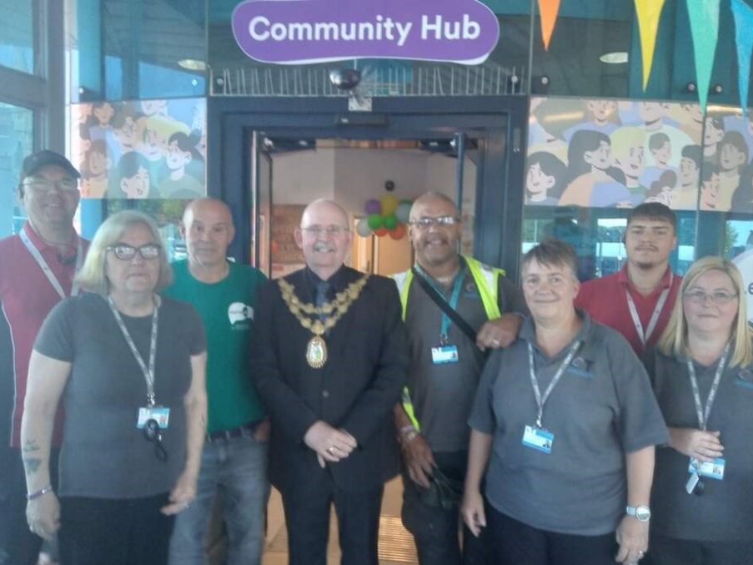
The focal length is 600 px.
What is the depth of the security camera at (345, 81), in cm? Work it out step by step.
Opposite edges: (329, 79), (361, 79)
Physical size ≈ 17.3 cm
Size in pixels = 361 − 329 = 32 px
Depth = focal length × physical size / size in pixels = 600 × 17.3 / 32 = 324.4 cm
